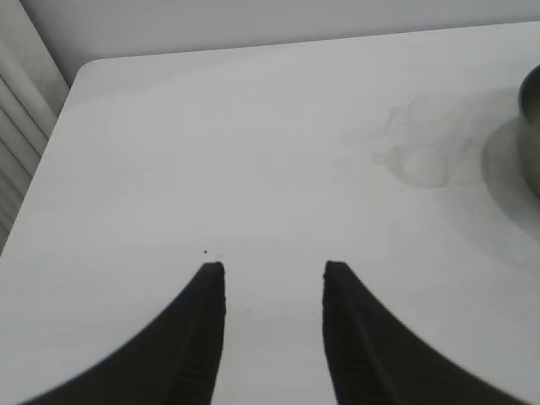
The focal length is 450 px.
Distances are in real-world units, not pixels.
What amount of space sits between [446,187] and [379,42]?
0.922 ft

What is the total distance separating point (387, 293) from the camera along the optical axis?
396 mm

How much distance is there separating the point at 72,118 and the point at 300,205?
34.0cm

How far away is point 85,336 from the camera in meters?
0.40

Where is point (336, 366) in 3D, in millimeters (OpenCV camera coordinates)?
(16, 38, 105)

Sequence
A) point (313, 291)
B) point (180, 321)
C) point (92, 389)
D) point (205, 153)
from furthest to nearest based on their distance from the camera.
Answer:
point (205, 153)
point (313, 291)
point (180, 321)
point (92, 389)

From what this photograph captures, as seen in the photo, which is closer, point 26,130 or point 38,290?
point 38,290

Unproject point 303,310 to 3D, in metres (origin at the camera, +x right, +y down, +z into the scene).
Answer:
(0.030, 0.095, 0.397)

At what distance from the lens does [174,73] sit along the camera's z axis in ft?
2.11

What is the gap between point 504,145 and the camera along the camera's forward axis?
1.607 feet

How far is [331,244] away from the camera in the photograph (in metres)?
0.43

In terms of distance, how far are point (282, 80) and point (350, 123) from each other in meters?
0.13

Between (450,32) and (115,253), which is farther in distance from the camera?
(450,32)

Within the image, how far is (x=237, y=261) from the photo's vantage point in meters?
0.43

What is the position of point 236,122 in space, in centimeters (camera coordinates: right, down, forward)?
(-4.3, -10.1, 56.2)

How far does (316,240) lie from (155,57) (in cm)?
40.8

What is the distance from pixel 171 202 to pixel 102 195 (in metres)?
0.08

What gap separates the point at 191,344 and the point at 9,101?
0.61 metres

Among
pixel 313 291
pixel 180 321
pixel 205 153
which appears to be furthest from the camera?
pixel 205 153

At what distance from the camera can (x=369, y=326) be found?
3.48 inches

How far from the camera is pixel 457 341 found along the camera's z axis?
1.195 feet

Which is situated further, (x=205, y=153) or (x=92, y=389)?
(x=205, y=153)

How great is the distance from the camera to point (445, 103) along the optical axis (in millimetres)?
544
